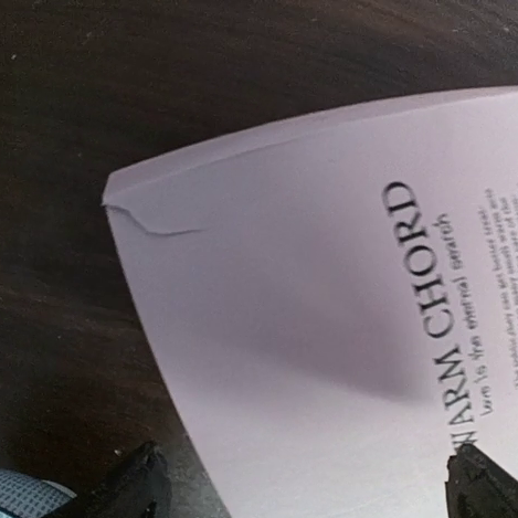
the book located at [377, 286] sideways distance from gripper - right: 0.020 metres
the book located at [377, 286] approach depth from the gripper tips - 0.033 metres
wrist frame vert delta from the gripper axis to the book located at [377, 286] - up: 0.040 metres
